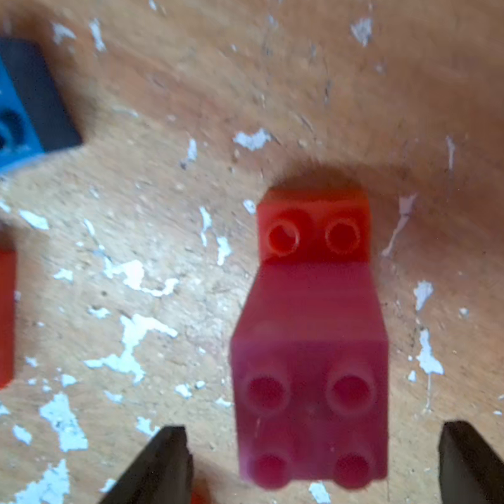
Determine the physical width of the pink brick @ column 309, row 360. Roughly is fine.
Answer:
Around 0.03 m
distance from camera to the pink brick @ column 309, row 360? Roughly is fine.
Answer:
Around 0.08 m
